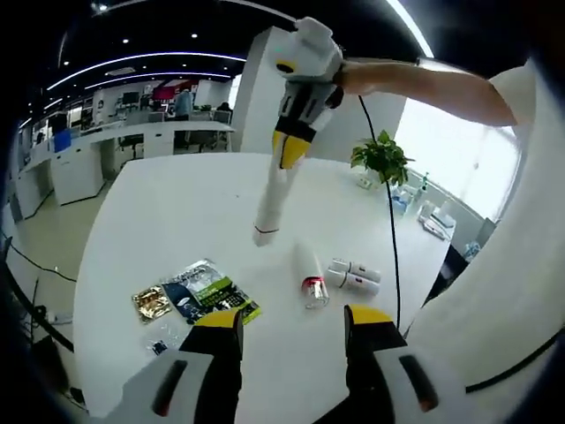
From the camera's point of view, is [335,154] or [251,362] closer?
[251,362]

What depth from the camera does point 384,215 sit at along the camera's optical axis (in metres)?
0.781

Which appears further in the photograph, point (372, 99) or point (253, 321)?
point (372, 99)

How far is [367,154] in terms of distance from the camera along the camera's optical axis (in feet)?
3.312

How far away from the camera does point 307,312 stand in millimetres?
305

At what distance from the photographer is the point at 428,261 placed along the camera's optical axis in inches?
21.53

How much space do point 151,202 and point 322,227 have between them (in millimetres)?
538

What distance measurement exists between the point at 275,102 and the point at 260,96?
0.857 ft

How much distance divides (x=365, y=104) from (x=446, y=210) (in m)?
1.943

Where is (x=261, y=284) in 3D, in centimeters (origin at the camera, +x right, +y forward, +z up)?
(-5.5, 33.6, -11.4)

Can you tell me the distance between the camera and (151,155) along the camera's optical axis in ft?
5.326

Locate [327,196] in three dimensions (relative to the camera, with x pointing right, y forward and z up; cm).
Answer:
(15.5, 78.5, 11.8)

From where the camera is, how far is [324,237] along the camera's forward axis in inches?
20.41

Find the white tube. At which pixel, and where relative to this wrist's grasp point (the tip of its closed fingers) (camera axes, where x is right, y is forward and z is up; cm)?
(269,200), offset (-2.8, 14.1, 8.5)

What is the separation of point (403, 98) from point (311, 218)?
2.490 meters

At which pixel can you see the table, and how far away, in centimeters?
[177,212], 44.7 centimeters

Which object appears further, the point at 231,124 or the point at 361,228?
the point at 231,124

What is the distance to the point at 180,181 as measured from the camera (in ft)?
1.971

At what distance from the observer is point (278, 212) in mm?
277
